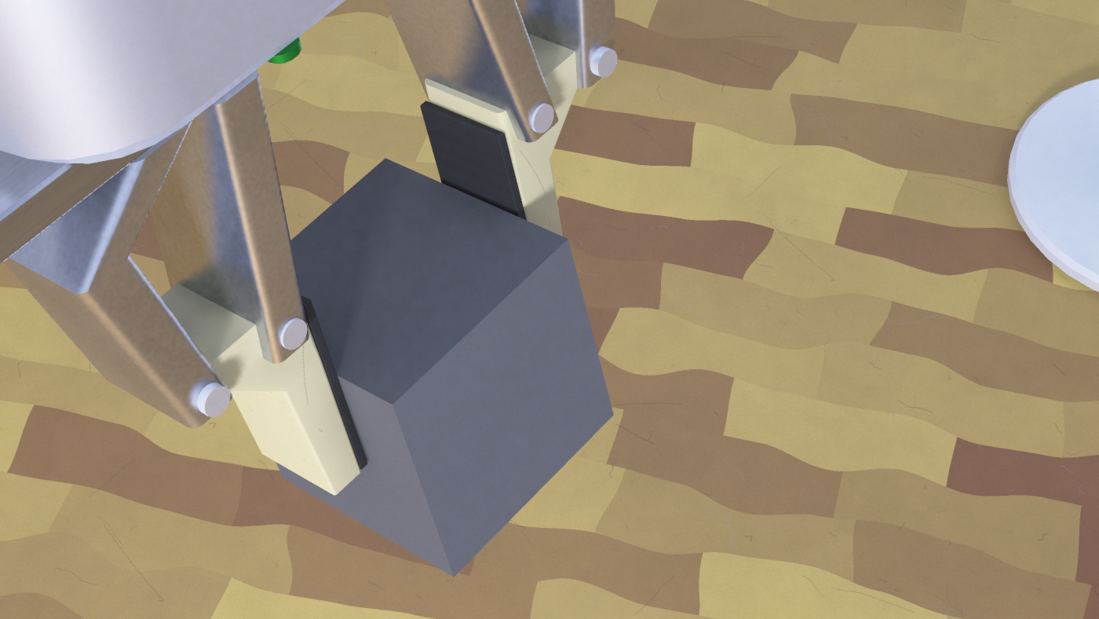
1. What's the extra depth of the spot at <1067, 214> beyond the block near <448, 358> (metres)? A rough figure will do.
0.49
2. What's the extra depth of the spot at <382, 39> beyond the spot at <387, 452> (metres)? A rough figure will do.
0.55
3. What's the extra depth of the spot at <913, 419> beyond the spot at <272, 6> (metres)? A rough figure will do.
0.49
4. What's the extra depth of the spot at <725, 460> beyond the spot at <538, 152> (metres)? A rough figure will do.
0.41
